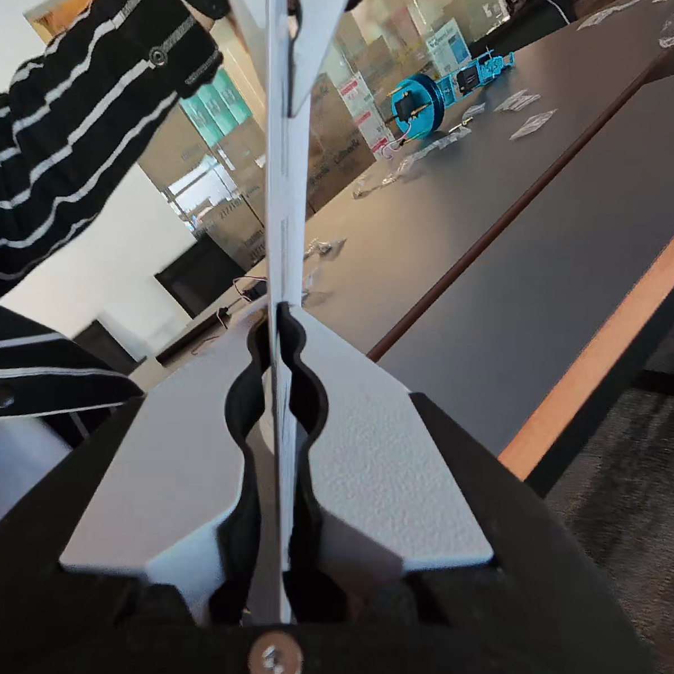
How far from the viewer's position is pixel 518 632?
5.9 cm

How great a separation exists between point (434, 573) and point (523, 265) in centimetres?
39.1

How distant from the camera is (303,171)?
20.3 cm

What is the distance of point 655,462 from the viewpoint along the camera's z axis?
1360 mm

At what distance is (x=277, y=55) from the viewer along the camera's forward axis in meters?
0.153

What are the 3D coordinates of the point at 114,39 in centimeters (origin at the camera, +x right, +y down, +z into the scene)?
(-16.5, -21.8, 31.7)

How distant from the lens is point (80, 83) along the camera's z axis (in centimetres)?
33.3

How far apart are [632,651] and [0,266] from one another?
48.6cm

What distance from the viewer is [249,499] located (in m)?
0.072

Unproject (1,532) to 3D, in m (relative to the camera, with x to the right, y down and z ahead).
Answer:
(-0.051, 0.030, 0.062)

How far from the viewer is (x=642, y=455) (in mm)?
1388

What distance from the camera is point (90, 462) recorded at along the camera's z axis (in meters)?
0.075

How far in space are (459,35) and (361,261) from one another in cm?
415.9

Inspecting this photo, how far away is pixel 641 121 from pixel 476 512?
22.81 inches
